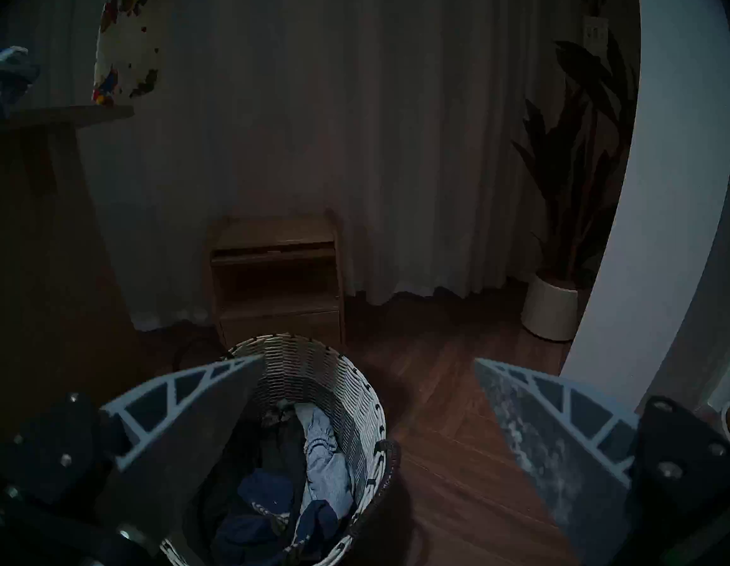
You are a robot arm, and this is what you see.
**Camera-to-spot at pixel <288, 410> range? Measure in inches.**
24.1 inches.

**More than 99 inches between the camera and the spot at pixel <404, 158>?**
Nope.

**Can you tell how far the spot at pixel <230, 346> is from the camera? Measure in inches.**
38.2 inches.

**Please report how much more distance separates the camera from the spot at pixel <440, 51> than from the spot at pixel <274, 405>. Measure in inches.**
11.7 inches.

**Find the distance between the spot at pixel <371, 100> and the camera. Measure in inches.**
37.9 inches.

